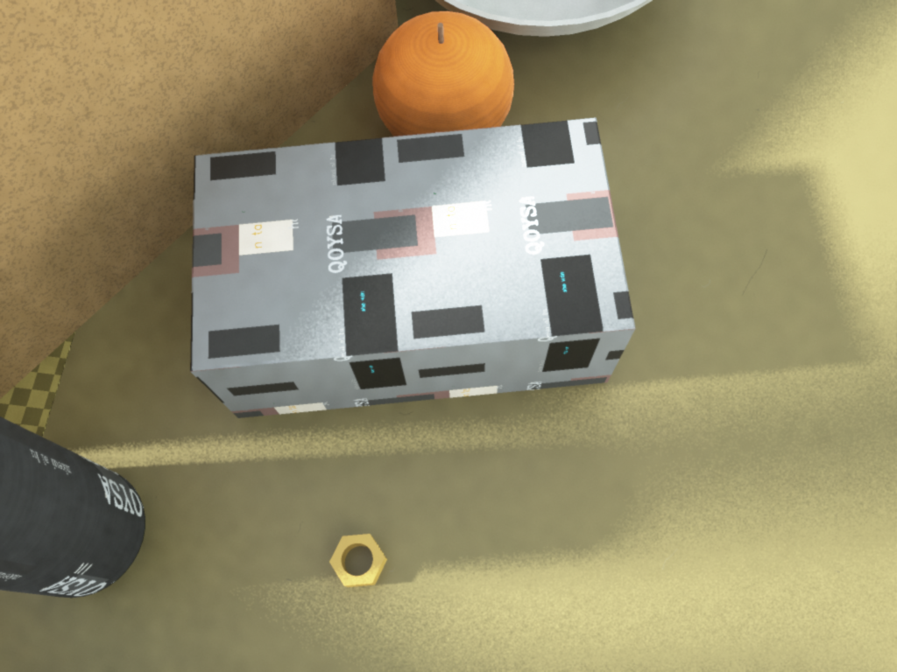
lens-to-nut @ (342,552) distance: 13.0 in
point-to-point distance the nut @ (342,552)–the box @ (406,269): 4.6 in
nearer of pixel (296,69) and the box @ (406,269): the box @ (406,269)
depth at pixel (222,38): 13.0 in
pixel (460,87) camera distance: 13.9 in
